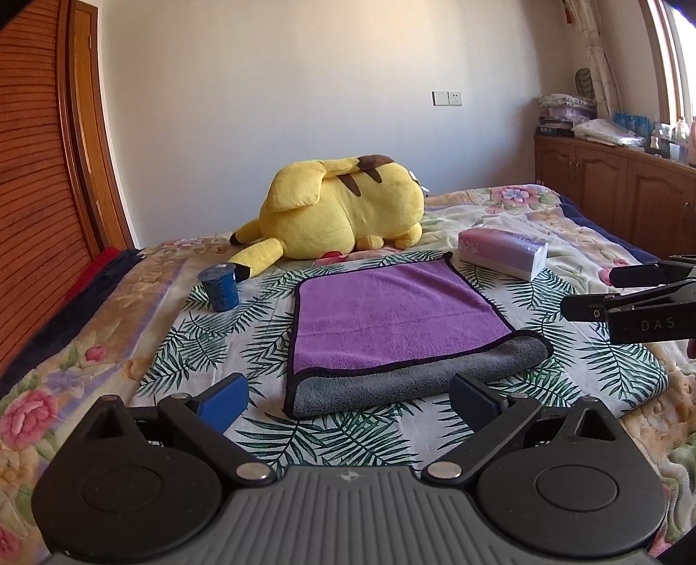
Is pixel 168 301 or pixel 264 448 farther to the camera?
pixel 168 301

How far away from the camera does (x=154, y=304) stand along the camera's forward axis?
0.562 m

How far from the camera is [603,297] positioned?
0.486 ft

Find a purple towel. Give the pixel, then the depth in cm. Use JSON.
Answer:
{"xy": [391, 313], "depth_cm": 44.3}

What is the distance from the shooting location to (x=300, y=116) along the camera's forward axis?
142.7 cm

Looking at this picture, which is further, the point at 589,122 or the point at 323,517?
the point at 589,122

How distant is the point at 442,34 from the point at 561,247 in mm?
1448

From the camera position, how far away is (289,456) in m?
0.261

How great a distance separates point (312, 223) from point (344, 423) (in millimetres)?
467

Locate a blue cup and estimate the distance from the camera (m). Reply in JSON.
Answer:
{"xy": [219, 288], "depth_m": 0.487}

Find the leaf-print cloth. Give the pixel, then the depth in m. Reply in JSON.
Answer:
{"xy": [209, 343], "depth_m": 0.434}

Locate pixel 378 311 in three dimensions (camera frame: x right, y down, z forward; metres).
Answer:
(0.038, 0.014, 0.450)

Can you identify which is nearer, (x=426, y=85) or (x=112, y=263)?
(x=112, y=263)

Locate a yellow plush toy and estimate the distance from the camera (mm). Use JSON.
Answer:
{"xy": [343, 208], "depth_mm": 684}

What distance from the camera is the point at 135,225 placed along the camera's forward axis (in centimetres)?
156.7

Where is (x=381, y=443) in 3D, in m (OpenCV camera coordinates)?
(0.026, 0.124, 0.264)

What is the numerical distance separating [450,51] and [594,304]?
5.935ft

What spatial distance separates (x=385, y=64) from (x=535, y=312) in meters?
1.535

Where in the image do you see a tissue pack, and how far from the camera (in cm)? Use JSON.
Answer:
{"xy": [504, 252], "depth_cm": 49.8}

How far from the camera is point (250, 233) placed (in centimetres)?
80.6

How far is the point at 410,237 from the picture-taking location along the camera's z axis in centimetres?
73.1

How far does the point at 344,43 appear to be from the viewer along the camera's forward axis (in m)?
1.253

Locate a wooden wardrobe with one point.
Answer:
(39, 195)
